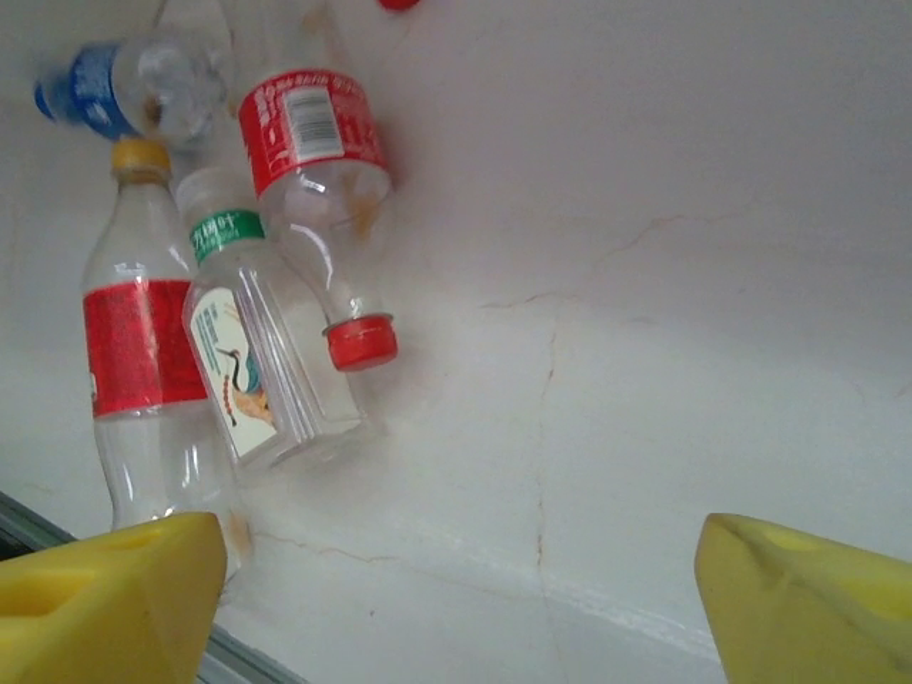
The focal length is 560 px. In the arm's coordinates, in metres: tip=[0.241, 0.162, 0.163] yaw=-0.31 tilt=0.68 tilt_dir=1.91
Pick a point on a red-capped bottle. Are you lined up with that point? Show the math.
Red-capped bottle: at (317, 157)
Where the gripper would land if lowered vertically: (623, 445)
Error right in the picture: about -0.112 m
Error up in the picture: about 0.119 m
Picture right, in the arm's axes = (cos(yaw), sin(yaw)) = (cos(-0.31), sin(-0.31)) = (0.952, -0.305)
Picture up, in the arm's axes = (-sin(yaw), cos(yaw)) = (0.305, 0.952)
Move = error right * picture right + error up * picture up = -0.112 * (0.952, -0.305) + 0.119 * (0.305, 0.952) = (-0.070, 0.147) m
New position = tip + move = (0.241, 0.162) + (-0.070, 0.147) = (0.171, 0.309) m
Distance to move = sqrt((-0.070)^2 + 0.147^2) = 0.163 m
Lined up (within 0.02 m)? 0.163 >= 0.02, so no
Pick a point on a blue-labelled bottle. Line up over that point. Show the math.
Blue-labelled bottle: at (103, 86)
Where the gripper would land if lowered vertically: (623, 445)
Error right in the picture: about -0.258 m
Error up in the picture: about 0.184 m
Picture right, in the arm's axes = (cos(yaw), sin(yaw)) = (cos(-0.31), sin(-0.31)) = (0.952, -0.305)
Picture up, in the arm's axes = (-sin(yaw), cos(yaw)) = (0.305, 0.952)
Move = error right * picture right + error up * picture up = -0.258 * (0.952, -0.305) + 0.184 * (0.305, 0.952) = (-0.189, 0.254) m
New position = tip + move = (0.241, 0.162) + (-0.189, 0.254) = (0.052, 0.416) m
Distance to move = sqrt((-0.189)^2 + 0.254^2) = 0.317 m
Lined up already (within 0.02 m)? 0.317 >= 0.02, so no
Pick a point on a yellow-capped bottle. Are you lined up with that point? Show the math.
Yellow-capped bottle: at (143, 356)
Where the gripper would land if lowered vertically: (623, 445)
Error right in the picture: about -0.217 m
Error up in the picture: about 0.036 m
Picture right, in the arm's axes = (cos(yaw), sin(yaw)) = (cos(-0.31), sin(-0.31)) = (0.952, -0.305)
Picture up, in the arm's axes = (-sin(yaw), cos(yaw)) = (0.305, 0.952)
Move = error right * picture right + error up * picture up = -0.217 * (0.952, -0.305) + 0.036 * (0.305, 0.952) = (-0.196, 0.100) m
New position = tip + move = (0.241, 0.162) + (-0.196, 0.100) = (0.045, 0.262) m
Distance to move = sqrt((-0.196)^2 + 0.100^2) = 0.220 m
Lined up (within 0.02 m)? 0.220 >= 0.02, so no
